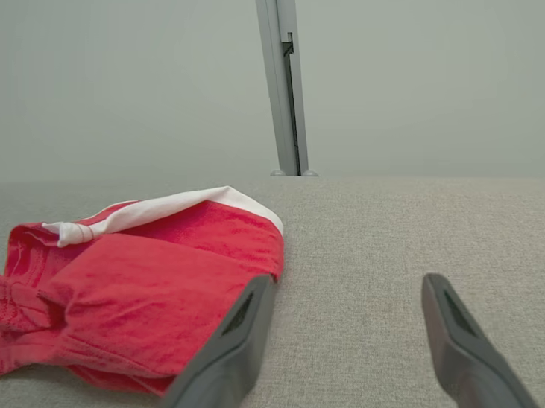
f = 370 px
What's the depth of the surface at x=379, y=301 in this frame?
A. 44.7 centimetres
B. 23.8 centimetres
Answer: B
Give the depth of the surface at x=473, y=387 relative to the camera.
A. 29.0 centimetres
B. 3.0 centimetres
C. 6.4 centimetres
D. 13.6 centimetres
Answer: C
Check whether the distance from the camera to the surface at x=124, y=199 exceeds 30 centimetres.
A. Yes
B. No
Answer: A
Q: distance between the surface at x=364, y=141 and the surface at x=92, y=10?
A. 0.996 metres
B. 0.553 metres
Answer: B
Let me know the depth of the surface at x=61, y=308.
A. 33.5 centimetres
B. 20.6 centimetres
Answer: B
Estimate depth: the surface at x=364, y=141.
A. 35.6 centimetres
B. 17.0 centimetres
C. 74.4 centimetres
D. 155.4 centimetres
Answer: C
